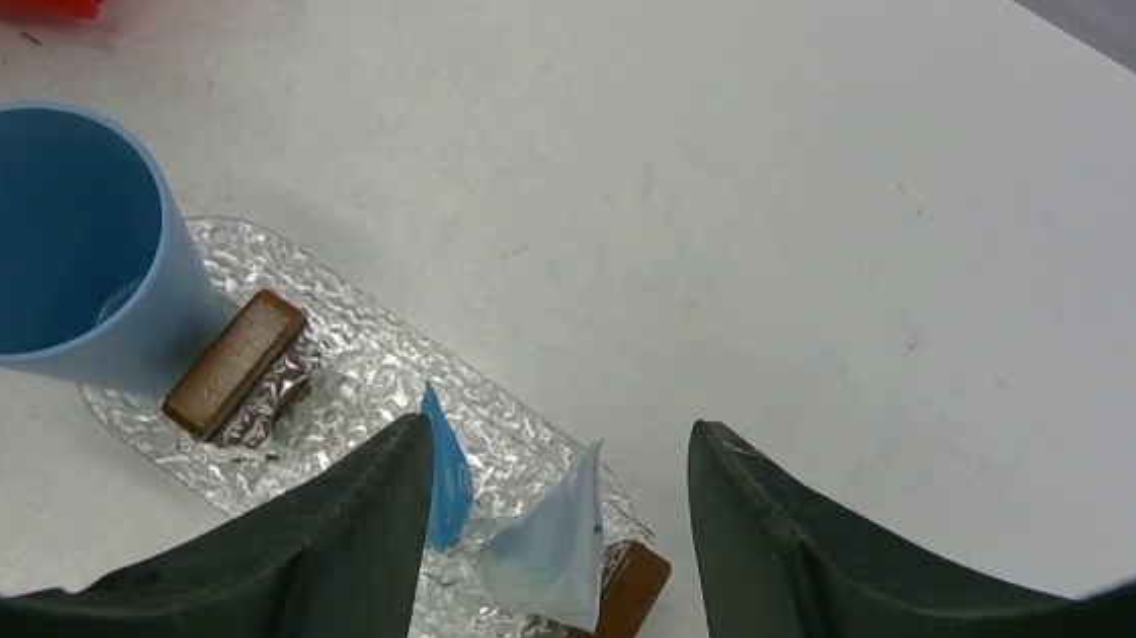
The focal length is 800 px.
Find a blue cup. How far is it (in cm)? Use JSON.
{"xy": [71, 278], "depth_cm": 33.3}
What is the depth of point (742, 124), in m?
0.447
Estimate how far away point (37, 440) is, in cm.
35.0
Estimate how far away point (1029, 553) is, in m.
0.406
